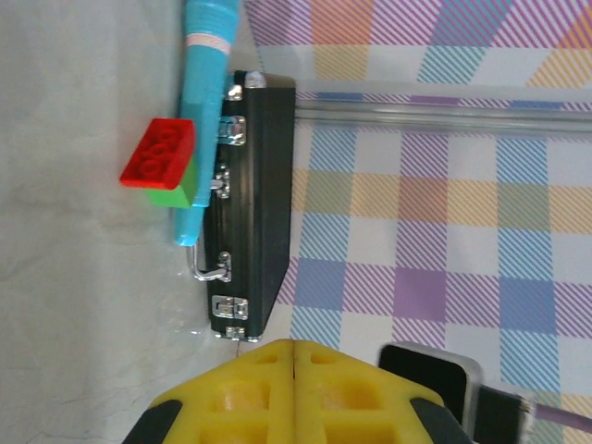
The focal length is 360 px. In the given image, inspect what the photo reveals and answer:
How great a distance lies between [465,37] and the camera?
52.7cm

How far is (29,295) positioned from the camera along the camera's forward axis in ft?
0.58

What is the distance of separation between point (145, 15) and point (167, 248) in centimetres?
18.0

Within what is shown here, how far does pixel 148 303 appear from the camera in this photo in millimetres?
292

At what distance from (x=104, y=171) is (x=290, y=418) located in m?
0.21

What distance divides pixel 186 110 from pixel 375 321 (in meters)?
0.49

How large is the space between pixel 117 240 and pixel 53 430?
11.4 centimetres

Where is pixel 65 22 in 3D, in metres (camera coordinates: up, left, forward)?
(0.103, 0.116, 0.184)

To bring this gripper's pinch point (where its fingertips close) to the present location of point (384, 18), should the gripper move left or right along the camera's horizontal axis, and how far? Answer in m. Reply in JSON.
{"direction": "right", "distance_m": 0.132}

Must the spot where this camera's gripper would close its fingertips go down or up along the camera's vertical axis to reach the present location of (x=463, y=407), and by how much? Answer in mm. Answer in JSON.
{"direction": "down", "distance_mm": 43}

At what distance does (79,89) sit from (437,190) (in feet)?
2.05

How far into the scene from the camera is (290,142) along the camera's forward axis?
50.9 cm

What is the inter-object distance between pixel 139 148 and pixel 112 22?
0.08m

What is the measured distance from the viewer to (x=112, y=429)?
0.843 ft

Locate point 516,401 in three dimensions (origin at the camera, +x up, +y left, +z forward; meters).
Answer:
(-0.075, -0.094, 0.150)

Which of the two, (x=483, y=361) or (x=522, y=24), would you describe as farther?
(x=483, y=361)

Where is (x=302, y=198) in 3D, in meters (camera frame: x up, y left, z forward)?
(0.048, -0.024, 0.708)

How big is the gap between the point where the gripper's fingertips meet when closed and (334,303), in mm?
573

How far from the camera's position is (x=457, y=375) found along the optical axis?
156 mm

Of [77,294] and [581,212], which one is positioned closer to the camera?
[77,294]

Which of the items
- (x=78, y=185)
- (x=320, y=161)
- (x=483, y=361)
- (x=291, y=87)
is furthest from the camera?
(x=320, y=161)

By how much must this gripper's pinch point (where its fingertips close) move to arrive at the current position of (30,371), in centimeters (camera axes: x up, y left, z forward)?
(-4.0, 13.2, 8.8)

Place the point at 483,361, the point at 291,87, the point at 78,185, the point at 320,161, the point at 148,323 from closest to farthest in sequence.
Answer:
the point at 78,185 → the point at 148,323 → the point at 291,87 → the point at 483,361 → the point at 320,161

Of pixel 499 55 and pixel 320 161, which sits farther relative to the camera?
pixel 320 161

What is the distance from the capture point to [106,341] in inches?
9.52

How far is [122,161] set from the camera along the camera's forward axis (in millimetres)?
242

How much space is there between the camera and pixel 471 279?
24.95 inches
